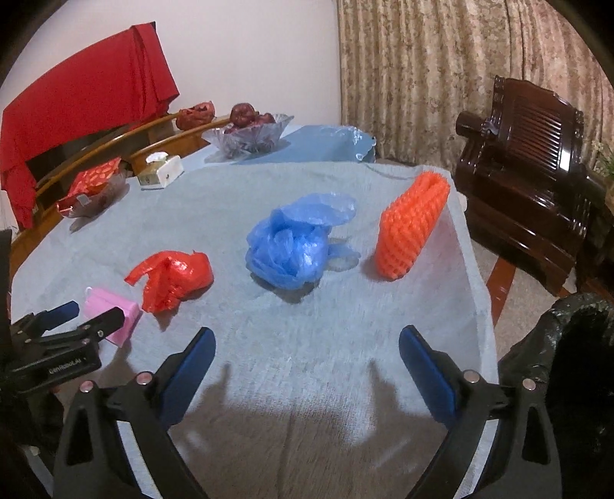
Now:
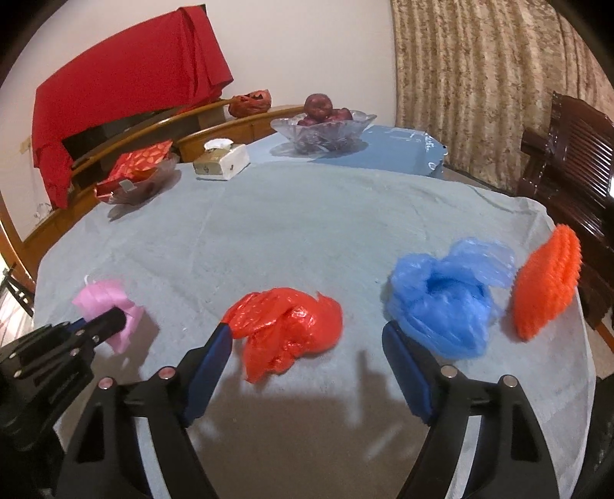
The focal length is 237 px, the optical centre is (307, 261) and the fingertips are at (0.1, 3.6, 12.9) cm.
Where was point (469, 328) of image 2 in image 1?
[289, 258]
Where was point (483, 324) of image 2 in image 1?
[304, 255]
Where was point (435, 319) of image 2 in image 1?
[266, 256]
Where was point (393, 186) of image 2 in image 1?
[289, 173]
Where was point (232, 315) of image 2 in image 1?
[133, 271]
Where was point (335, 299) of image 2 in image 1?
[206, 254]
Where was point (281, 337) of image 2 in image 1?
[166, 283]
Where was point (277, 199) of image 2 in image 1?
[196, 198]
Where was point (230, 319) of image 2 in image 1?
[131, 273]
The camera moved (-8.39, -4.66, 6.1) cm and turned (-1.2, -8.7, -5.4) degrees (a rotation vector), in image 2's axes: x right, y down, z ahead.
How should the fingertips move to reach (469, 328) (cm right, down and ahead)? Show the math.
In image 1: (289, 258)
Lens distortion: too large to triangulate
Depth by eye ≈ 11.6 cm
Right of the camera ≈ 9.9 cm
Down from the camera ≈ 4.1 cm
Offset = (right, down, depth) − fingertips = (9.9, 4.1, 11.6) − (0.1, 3.6, 12.9) = (9.8, 0.5, -1.3) cm
Is that point where the fingertips would close? no
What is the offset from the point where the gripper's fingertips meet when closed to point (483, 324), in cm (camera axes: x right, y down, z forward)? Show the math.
In image 1: (304, 255)
Lens distortion: too large to triangulate
Depth by eye ≈ 11.2 cm
Right of the camera ≈ 10.8 cm
Down from the camera ≈ 3.8 cm
Offset = (right, down, depth) − fingertips = (10.8, 3.8, 11.2) − (0.1, 3.6, 12.9) = (10.7, 0.2, -1.7) cm
Is that point where the fingertips would close? no
